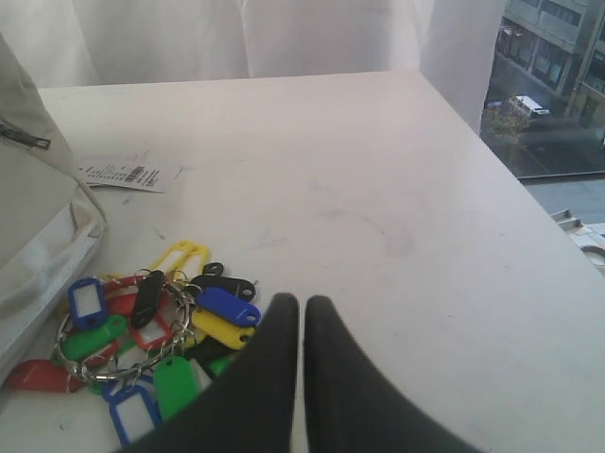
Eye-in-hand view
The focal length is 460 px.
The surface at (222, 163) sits 52 cm from the camera.
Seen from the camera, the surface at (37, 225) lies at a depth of 33 cm.
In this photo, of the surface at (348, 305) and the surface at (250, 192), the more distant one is the surface at (250, 192).
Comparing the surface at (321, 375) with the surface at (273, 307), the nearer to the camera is the surface at (321, 375).
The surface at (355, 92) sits 67 cm from the camera.
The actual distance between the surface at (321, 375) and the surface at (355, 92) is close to 63 cm.
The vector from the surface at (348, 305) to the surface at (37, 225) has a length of 23 cm.
